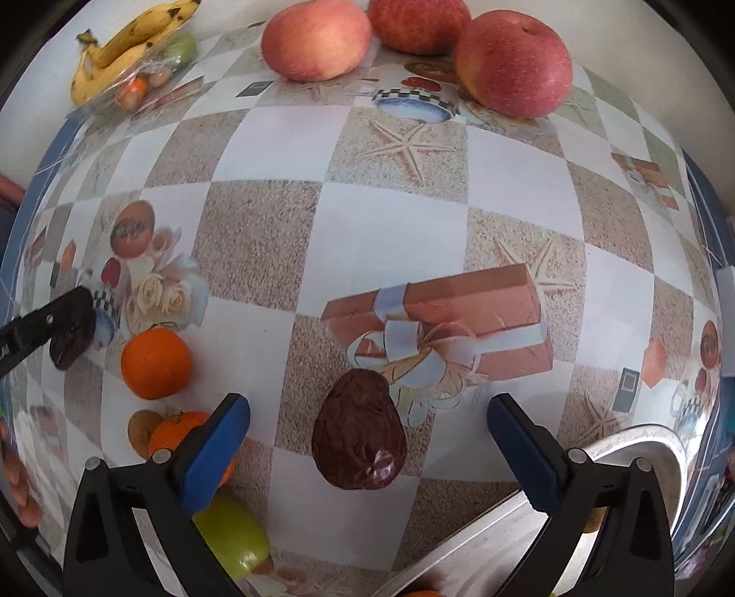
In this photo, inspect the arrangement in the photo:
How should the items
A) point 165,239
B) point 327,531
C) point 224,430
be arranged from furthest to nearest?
point 165,239 > point 327,531 > point 224,430

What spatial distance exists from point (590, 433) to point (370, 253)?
150 mm

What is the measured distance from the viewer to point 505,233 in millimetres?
115

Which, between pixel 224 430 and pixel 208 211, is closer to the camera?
pixel 224 430

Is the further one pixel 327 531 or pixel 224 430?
pixel 327 531

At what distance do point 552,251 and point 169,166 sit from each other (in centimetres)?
23.3

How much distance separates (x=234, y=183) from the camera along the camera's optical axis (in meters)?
0.128

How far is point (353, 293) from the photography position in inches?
4.67

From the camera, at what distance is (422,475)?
0.111m

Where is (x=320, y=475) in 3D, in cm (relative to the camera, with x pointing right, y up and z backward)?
(-2.1, -7.3, -11.3)

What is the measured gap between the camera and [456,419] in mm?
112

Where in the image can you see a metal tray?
[643, 450]

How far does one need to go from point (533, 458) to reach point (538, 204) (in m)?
0.118

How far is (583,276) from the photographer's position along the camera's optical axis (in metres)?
0.110

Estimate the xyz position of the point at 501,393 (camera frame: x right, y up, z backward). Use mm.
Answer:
(56, -32, -105)

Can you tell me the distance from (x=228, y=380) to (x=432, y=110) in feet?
0.604

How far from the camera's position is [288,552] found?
0.350 ft

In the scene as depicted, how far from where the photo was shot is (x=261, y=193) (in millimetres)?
126
